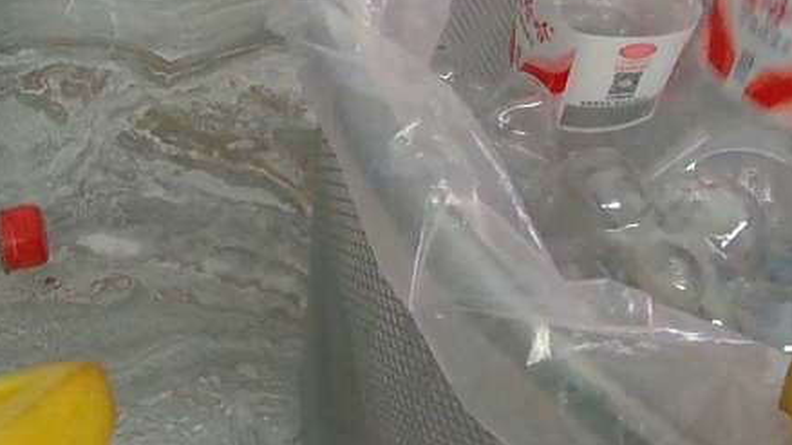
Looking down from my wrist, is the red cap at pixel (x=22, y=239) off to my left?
Yes
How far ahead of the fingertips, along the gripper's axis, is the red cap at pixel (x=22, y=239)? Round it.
8 in
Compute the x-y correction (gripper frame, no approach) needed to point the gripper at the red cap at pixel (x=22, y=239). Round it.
8 in to the left, then 5 in down
